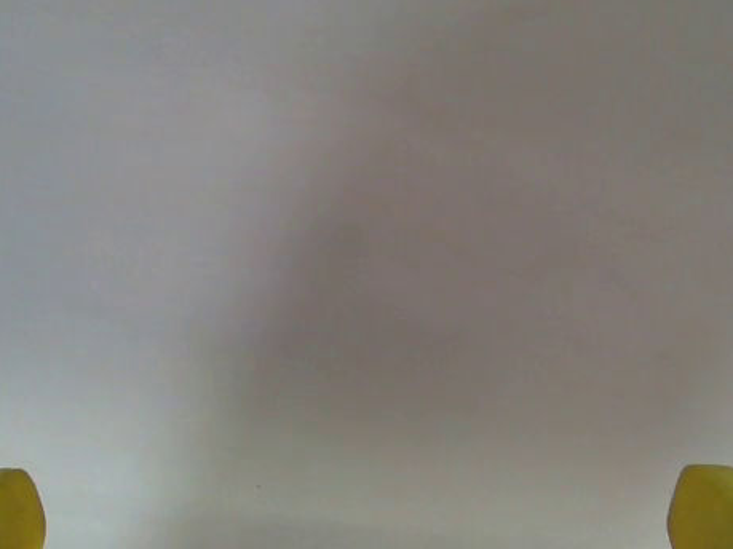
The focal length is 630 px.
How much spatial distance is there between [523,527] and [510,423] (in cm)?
3.1

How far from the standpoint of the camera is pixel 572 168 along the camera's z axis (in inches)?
7.24

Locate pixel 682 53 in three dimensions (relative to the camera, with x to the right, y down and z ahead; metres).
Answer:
(0.093, -0.065, 0.185)

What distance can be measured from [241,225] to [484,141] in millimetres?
74

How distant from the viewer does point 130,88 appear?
0.174 m

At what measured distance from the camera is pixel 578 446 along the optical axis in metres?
0.186

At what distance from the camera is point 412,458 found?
0.182m

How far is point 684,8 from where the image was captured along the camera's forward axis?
0.185m

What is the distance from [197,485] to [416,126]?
12.0cm

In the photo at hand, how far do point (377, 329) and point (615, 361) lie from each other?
2.77 inches

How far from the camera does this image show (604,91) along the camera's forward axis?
0.604 ft

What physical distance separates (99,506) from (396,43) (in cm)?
15.7

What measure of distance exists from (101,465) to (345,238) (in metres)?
0.095

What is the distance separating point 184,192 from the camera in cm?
17.6

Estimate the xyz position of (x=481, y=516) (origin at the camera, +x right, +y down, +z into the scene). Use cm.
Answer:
(3.3, 7.0, 18.4)

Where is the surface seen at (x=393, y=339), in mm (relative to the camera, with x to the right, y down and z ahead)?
(8, 18, 181)

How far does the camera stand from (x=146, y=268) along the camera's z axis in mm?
176

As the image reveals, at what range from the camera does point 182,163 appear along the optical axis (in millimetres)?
176
